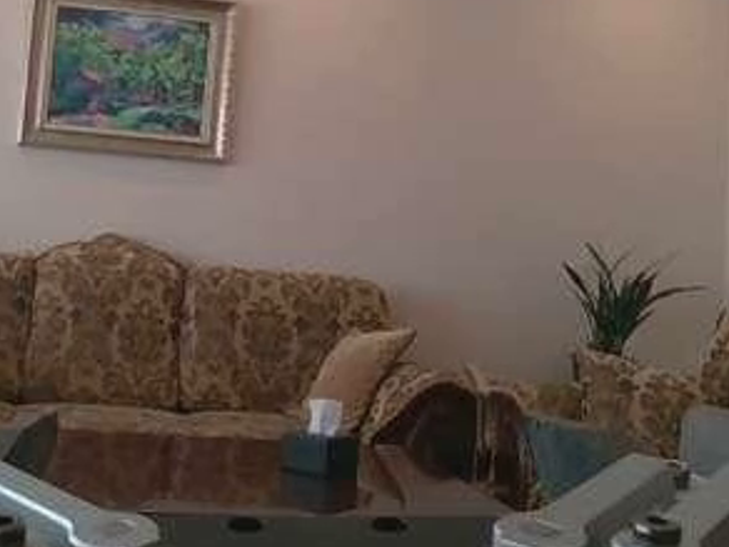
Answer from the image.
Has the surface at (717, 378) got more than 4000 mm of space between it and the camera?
No
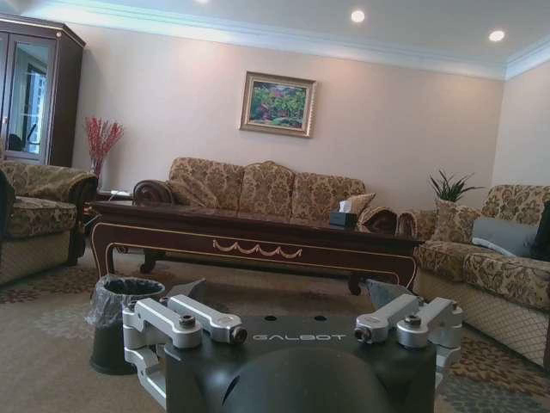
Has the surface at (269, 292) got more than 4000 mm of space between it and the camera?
No
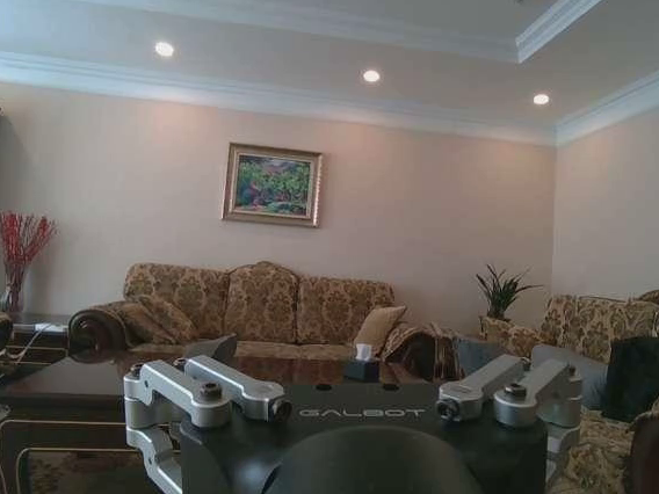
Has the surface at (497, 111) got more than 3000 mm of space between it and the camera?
Yes
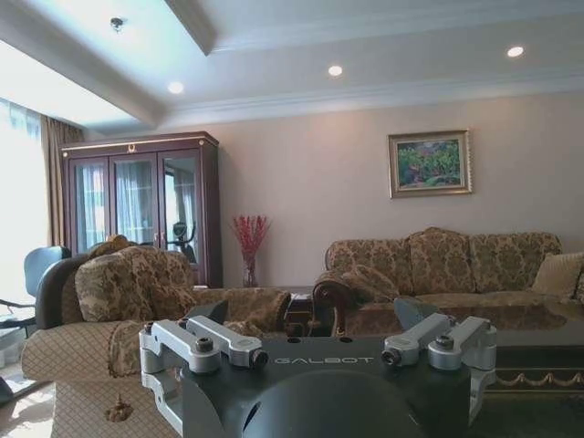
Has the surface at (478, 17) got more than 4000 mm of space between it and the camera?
No
